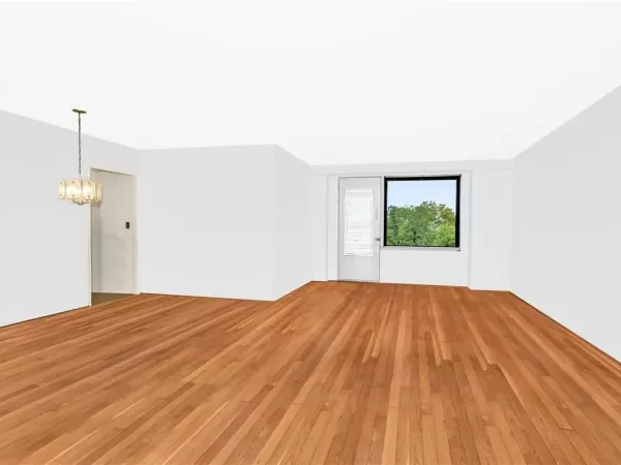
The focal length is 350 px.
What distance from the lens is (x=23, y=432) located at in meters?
2.15

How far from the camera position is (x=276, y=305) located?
565 centimetres

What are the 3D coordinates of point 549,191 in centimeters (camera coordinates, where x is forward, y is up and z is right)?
(497, 59, 346)

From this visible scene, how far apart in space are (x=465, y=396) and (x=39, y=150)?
228 inches

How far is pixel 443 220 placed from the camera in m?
7.96

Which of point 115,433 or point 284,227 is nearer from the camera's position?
point 115,433

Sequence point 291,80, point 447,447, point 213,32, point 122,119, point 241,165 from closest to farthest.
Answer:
point 447,447 → point 213,32 → point 291,80 → point 122,119 → point 241,165

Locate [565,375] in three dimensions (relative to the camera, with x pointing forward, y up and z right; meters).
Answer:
(2.86, -1.19, 2.13)

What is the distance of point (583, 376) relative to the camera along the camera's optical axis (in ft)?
9.32

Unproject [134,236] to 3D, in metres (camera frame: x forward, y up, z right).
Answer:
(6.64, -0.07, -3.22)

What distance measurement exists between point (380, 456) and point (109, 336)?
338 cm

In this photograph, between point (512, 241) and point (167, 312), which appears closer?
point (167, 312)

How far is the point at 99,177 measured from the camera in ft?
21.4

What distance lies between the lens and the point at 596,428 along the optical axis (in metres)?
2.09

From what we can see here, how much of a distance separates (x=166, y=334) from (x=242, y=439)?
2399 mm

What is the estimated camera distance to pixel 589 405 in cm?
236

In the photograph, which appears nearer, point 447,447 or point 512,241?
point 447,447

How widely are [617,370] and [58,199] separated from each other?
6.80m

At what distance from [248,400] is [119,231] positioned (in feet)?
17.4

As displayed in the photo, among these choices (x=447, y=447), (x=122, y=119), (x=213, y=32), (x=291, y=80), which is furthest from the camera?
(x=122, y=119)

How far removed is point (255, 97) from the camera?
384 cm

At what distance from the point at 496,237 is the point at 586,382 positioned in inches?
187

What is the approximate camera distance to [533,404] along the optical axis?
7.79 ft
